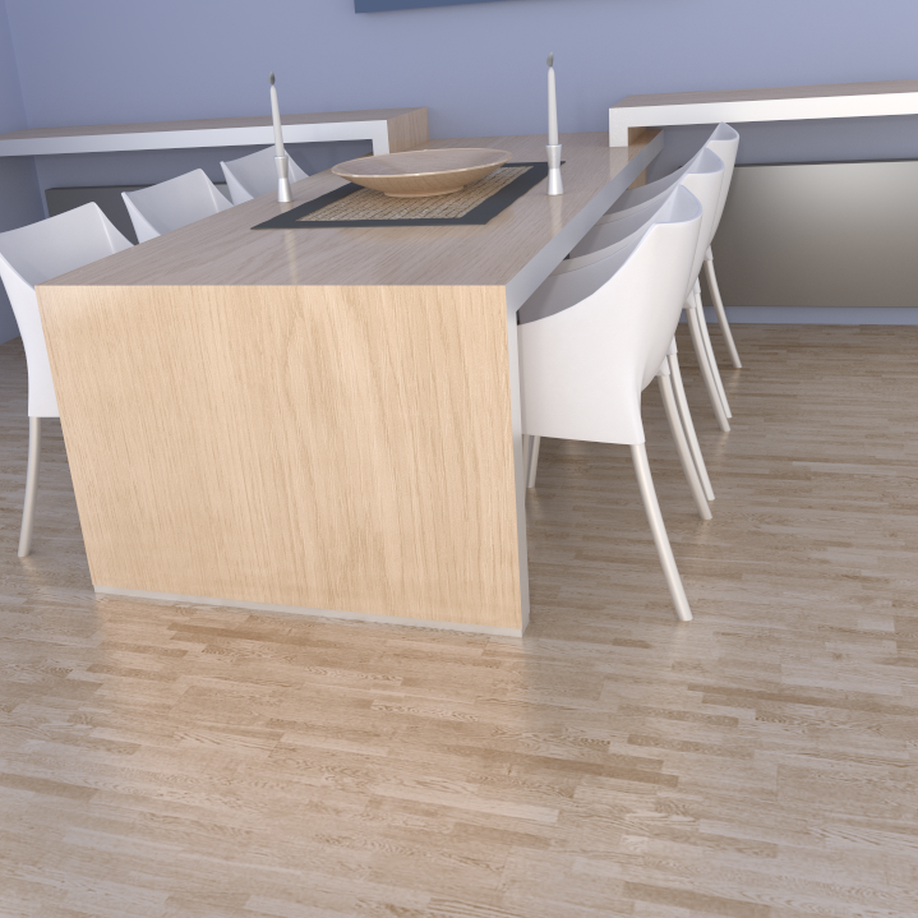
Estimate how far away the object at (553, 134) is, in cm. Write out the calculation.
Endpoints: (552, 54), (556, 195)
Physical span ≈ 35.3 cm
Span in the image = sqrt((556 - 552)^2 + (195 - 54)^2) = 141 px
Focal length ≈ 1130 px
Depth = focal length * physical span / span in the image = 1130 * 35.3 / 141 = 282.9 cm
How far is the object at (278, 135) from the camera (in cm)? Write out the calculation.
Endpoints: (272, 73), (282, 202)
Physical span ≈ 35.6 cm
Span in the image = sqrt((282 - 272)^2 + (202 - 73)^2) = 129 px
Depth = focal length * physical span / span in the image = 1130 * 35.6 / 129 = 311.8 cm
